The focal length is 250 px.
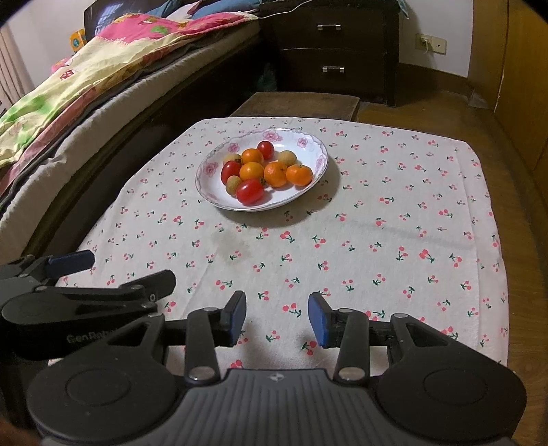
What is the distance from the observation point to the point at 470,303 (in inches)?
7.85

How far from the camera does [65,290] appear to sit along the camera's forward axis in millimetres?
108

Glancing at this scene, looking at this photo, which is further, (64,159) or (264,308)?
(64,159)

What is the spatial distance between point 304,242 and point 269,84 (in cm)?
94.5

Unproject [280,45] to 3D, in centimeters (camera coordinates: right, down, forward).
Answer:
(1.7, -81.9, 86.1)

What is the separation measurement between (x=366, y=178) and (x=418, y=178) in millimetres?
76

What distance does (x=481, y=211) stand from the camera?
256 mm

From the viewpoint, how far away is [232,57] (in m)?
0.699

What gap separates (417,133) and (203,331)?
0.445 metres

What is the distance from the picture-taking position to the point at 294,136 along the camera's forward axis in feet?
1.235

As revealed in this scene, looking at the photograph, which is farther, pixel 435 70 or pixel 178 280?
pixel 435 70

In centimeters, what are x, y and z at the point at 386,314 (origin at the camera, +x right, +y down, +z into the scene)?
(10.5, 7.2, 22.0)

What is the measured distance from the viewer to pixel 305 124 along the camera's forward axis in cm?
43.5

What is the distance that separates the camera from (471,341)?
0.583ft

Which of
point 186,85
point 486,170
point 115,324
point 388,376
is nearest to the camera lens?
point 388,376

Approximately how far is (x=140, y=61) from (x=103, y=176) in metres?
0.289

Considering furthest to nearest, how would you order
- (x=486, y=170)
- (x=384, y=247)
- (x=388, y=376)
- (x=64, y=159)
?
(x=486, y=170) > (x=64, y=159) > (x=384, y=247) > (x=388, y=376)

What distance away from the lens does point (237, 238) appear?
1.004ft

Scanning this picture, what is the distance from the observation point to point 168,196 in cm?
37.8

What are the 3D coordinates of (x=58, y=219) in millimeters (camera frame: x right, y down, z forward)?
(-373, -33, 317)

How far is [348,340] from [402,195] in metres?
0.280

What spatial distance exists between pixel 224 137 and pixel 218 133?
0.95 inches

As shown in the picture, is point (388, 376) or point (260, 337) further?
point (260, 337)
